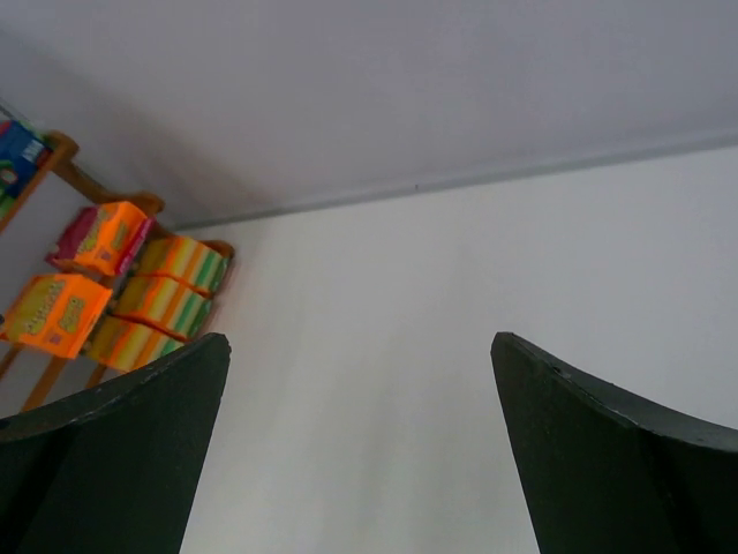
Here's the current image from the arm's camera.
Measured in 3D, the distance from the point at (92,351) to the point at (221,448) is 274 millimetres.
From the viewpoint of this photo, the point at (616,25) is 461 millimetres away.
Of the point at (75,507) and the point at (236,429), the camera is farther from the point at (236,429).
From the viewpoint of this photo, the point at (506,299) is 542 millimetres away.
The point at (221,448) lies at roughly 600 millimetres from the camera.
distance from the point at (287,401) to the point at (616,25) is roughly 572 millimetres
